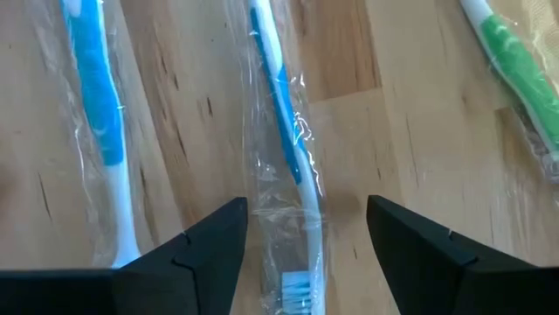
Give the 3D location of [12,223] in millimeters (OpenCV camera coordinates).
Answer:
(-93, 23, 95)

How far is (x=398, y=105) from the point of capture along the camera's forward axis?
104 millimetres

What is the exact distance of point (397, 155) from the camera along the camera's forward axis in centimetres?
10.5

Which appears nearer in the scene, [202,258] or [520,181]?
[202,258]

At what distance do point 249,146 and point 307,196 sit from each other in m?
0.027

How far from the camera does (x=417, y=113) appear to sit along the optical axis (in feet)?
0.343

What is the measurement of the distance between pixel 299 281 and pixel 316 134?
0.055 m

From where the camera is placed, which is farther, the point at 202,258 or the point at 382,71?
the point at 382,71

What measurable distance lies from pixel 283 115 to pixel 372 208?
45mm

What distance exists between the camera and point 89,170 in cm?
9.6

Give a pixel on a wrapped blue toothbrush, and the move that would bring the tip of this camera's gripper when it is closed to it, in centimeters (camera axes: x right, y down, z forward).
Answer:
[284,131], offset (-1.1, -2.7, -1.1)

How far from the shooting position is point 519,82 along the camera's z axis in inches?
3.97

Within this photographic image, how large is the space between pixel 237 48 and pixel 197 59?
0.014 m

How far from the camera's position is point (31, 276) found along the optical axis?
1.33 inches

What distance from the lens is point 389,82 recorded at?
10.3cm

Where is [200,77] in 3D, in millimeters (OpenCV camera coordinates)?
(-29, -27, 96)

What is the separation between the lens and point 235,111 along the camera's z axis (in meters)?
0.099
